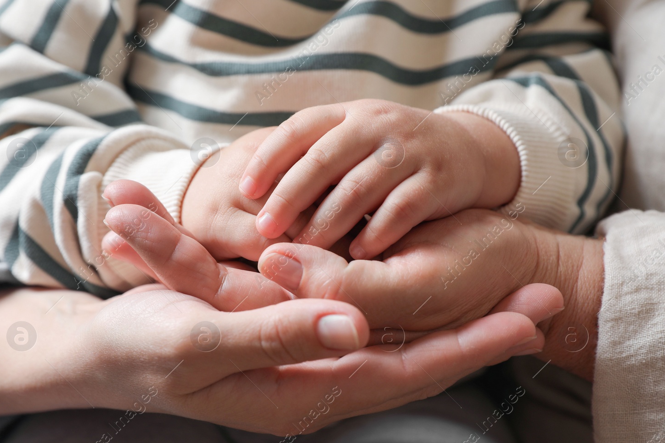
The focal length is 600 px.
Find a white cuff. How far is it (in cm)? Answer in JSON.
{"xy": [154, 177], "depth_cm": 22.9}
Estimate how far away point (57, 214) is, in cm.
22.4
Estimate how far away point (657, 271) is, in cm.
20.0
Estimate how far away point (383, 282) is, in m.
0.183
